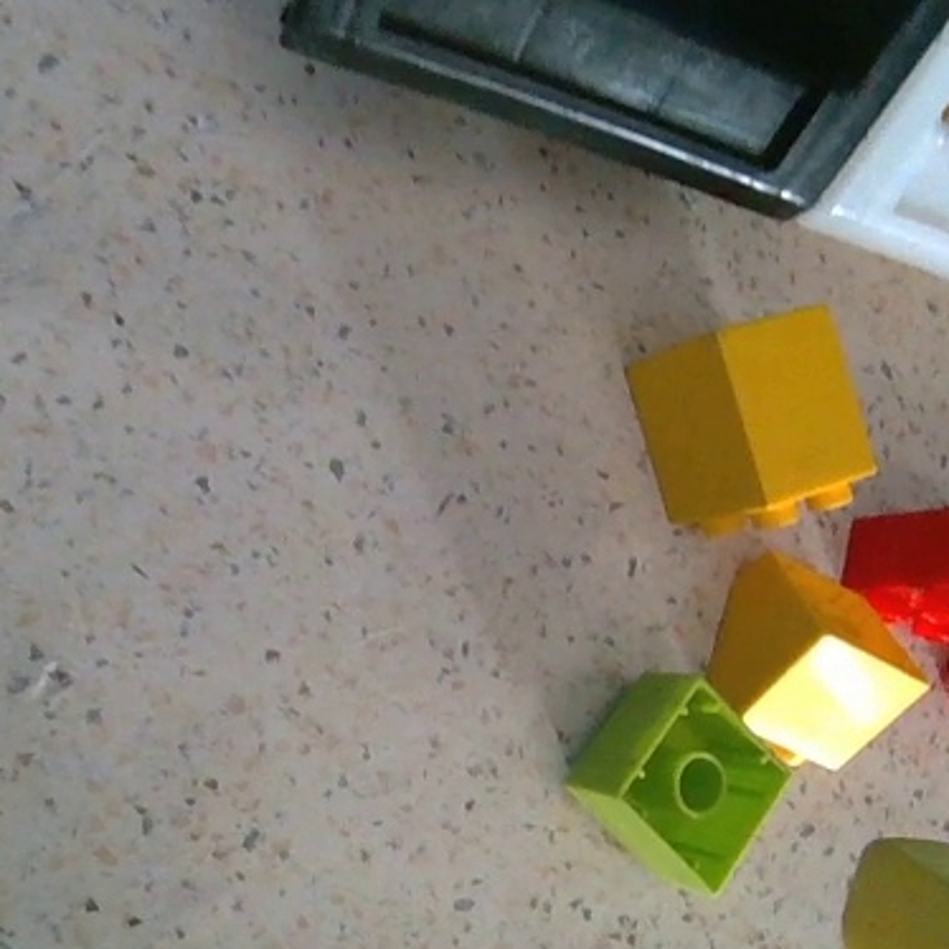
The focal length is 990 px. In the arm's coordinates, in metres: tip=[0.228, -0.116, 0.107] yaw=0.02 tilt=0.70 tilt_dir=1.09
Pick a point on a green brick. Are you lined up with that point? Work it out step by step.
Green brick: at (683, 780)
Spot straight below the gripper: (159, 771)
Gap right in the image ≈ 0.106 m
Gap up in the image ≈ -0.004 m
Image right, in the arm's axes = (cos(yaw), sin(yaw)) = (cos(0.02), sin(0.02)) = (1.000, 0.020)
Image up, in the arm's axes = (-sin(yaw), cos(yaw)) = (-0.020, 1.000)
Move = gap right × image right + gap up × image up = 0.106 × (1.000, 0.020) + (-0.004) × (-0.020, 1.000) = (0.106, -0.002) m
Goal = tip + move = (0.228, -0.116) + (0.106, -0.002) = (0.334, -0.118) m
Distance to move = √(0.106² + (-0.002)²) = 0.106 m
Lined up (within 0.02 m)? 0.106 ≥ 0.02, so no
